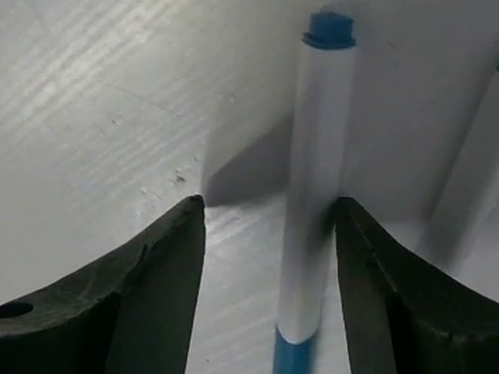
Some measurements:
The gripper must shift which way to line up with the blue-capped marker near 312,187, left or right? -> For the blue-capped marker near 312,187, it's right.
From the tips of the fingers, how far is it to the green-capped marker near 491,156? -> Around 0.060 m, I'd say.
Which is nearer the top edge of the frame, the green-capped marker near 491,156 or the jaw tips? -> The green-capped marker near 491,156 is closer to the top edge than the jaw tips.
